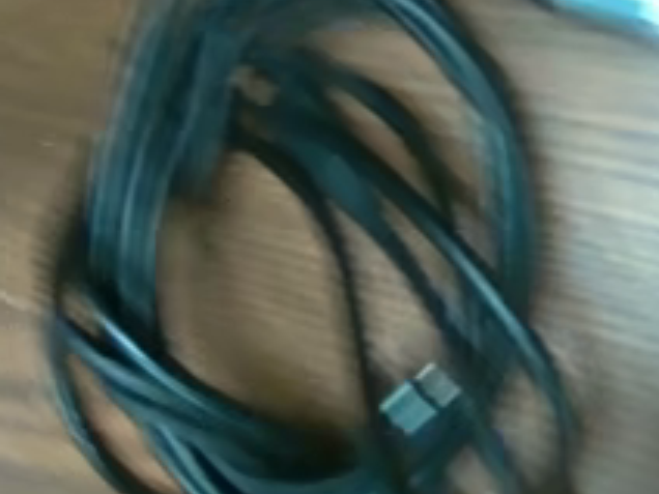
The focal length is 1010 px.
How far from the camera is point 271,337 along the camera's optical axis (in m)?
0.217

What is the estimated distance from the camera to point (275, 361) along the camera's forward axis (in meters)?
0.217

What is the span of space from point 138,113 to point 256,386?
0.215 feet

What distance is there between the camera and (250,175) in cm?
21.9

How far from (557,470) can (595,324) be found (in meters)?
0.028

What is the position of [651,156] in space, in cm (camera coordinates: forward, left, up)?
(17.8, -5.6, 1.6)

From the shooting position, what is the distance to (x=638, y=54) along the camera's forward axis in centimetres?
17.8

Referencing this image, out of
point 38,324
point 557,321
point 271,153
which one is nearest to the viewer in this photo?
point 557,321

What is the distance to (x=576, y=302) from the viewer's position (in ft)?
0.608

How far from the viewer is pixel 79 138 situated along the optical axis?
24.3 centimetres

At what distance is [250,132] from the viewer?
0.213 meters

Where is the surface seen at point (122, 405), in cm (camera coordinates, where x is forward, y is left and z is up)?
(22.5, 4.6, -3.5)

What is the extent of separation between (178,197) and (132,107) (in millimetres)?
23

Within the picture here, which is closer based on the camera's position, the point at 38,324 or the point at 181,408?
the point at 181,408

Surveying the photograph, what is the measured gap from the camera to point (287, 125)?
0.680 ft

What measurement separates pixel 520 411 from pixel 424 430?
0.019 m

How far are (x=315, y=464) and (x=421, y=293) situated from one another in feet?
0.142

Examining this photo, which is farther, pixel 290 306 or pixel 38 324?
pixel 38 324

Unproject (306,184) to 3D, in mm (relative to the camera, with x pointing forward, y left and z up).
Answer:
(209, 5, 13)

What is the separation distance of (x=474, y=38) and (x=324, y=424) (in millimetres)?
84

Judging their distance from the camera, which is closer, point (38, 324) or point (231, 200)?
point (231, 200)

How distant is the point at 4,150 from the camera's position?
0.255m

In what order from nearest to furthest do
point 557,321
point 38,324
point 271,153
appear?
1. point 557,321
2. point 271,153
3. point 38,324
